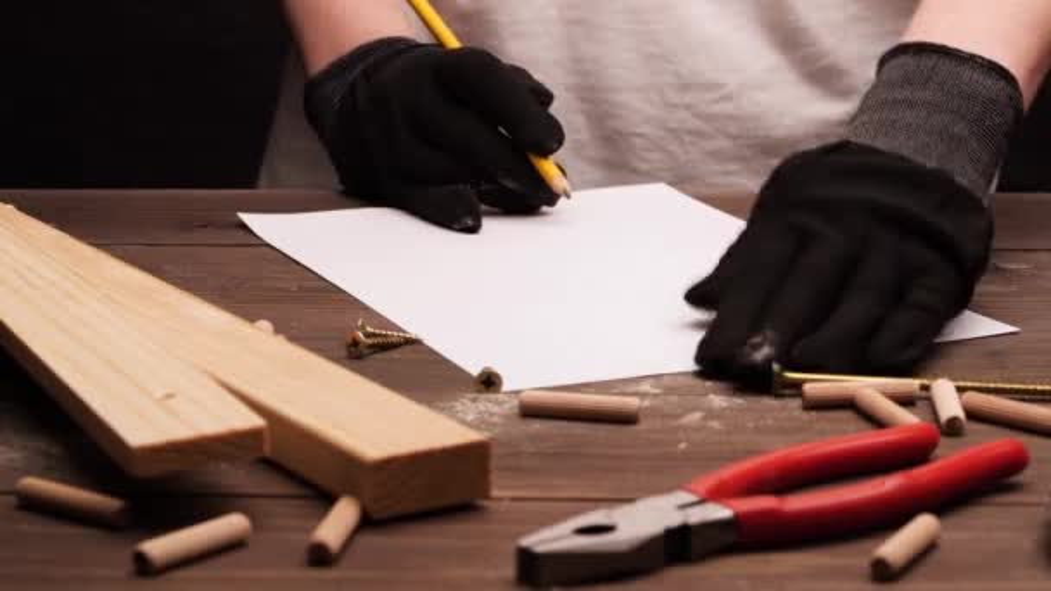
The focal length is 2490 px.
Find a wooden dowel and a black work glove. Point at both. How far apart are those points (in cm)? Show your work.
Wooden dowel: pixel (579, 406), depth ≈ 90.0 cm
Black work glove: pixel (866, 227), depth ≈ 102.2 cm
Difference across the image ≈ 13.9 cm
Depth difference = 102.2 - 90.0 = 12.2 cm
Straight-line distance = √(difference across the image² + depth difference²) = √(13.9² + 12.2²) = 18.5 cm
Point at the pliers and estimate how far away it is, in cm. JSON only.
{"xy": [763, 510], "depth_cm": 79.2}
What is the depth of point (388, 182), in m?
1.26
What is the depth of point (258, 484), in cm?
84.1
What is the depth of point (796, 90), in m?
1.48
